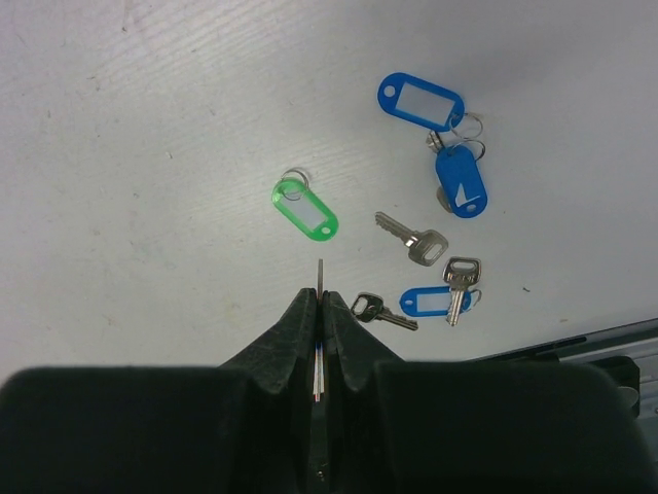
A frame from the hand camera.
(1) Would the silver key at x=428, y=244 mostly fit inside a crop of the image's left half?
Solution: no
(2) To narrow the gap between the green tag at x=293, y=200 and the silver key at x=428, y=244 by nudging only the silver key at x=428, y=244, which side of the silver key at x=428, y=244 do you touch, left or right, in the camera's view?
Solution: right
